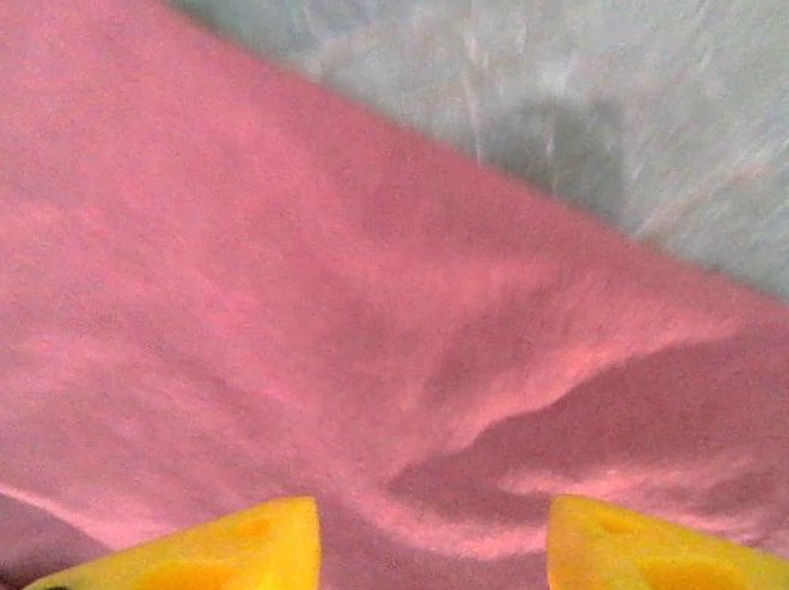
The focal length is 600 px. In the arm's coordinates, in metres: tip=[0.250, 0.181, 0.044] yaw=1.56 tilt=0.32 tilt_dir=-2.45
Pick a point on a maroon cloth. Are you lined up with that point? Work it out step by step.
Maroon cloth: pixel (226, 295)
Going straight down, the gripper lands at: (463, 440)
Gap right in the picture ≈ -0.048 m
Gap up in the picture ≈ 0.029 m
Picture right, in the arm's axes = (cos(yaw), sin(yaw)) = (cos(1.56), sin(1.56)) = (0.011, 1.000)
Picture up, in the arm's axes = (-sin(yaw), cos(yaw)) = (-1.000, 0.011)
Move = gap right × picture right + gap up × picture up = -0.048 × (0.011, 1.000) + 0.029 × (-1.000, 0.011) = (-0.030, -0.048) m
Goal = tip + move = (0.250, 0.181) + (-0.030, -0.048) = (0.220, 0.133) m
Distance to move = √((-0.030)² + (-0.048)²) = 0.057 m
Lined up (within 0.02 m)? 0.057 ≥ 0.02, so no
